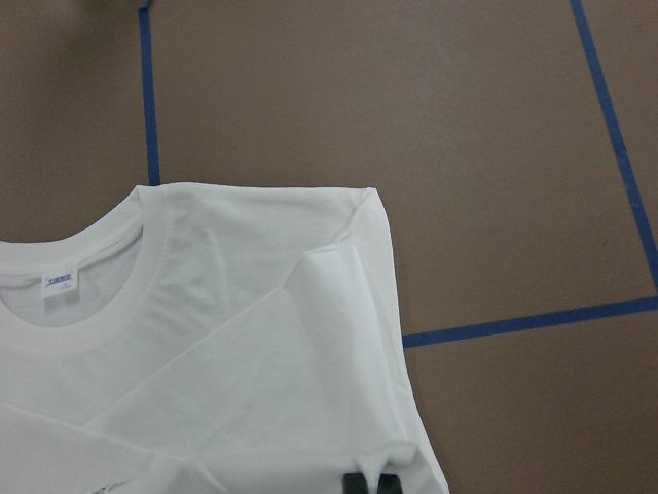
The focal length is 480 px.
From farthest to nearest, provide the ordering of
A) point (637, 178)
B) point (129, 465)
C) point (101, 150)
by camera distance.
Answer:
point (101, 150) > point (637, 178) > point (129, 465)

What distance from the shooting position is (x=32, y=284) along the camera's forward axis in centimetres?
40.3

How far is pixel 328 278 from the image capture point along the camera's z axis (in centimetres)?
38.2

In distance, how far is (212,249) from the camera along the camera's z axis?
402mm

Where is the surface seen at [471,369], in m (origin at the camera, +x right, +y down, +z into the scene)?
(0.109, 0.096, 0.366)

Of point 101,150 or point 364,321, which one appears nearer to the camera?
point 364,321

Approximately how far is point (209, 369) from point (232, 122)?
8.45 inches

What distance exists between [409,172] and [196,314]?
21.4 centimetres

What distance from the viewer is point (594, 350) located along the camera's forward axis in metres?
0.364

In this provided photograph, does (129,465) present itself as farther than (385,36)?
No

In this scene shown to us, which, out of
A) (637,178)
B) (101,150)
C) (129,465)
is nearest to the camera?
(129,465)

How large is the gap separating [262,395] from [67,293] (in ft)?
0.615

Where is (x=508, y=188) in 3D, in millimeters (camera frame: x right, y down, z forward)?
(149, -47, 397)

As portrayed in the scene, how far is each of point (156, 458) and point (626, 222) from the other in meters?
0.414

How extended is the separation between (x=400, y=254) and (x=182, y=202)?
7.56 inches

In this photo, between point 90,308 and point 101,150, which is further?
point 101,150

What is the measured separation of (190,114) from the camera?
431 millimetres

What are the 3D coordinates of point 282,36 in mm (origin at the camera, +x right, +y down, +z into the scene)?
(-45, -195, 443)

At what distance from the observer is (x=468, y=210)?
15.57 inches

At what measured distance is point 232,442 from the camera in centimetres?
36.2

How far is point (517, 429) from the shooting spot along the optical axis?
0.354 m

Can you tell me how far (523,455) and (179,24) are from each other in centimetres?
47.6

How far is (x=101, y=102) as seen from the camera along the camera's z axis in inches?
17.31
